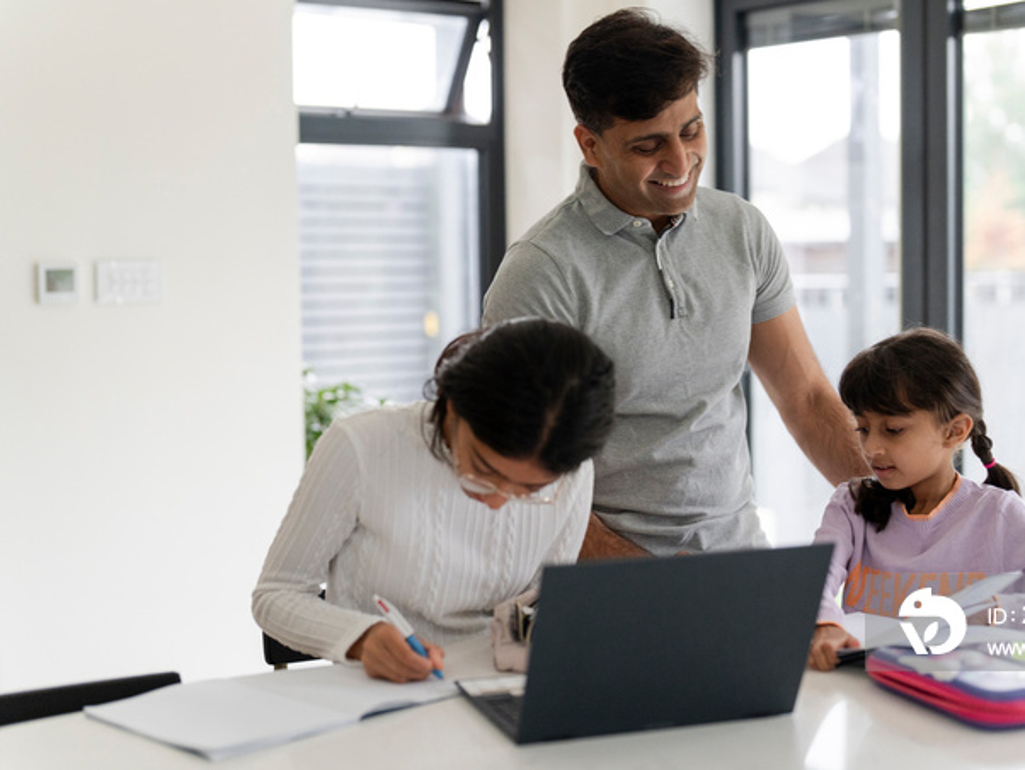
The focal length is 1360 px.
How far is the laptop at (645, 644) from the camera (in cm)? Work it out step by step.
Edges: (457, 684), (808, 655)
Real size ≈ 35.3 cm
Size in pixels = √((808 − 457)² + (684 − 655)²) = 352 px
Distance from the camera = focal length × real size ÷ size in pixels = 1360 × 35.3 ÷ 352 = 136.4 cm
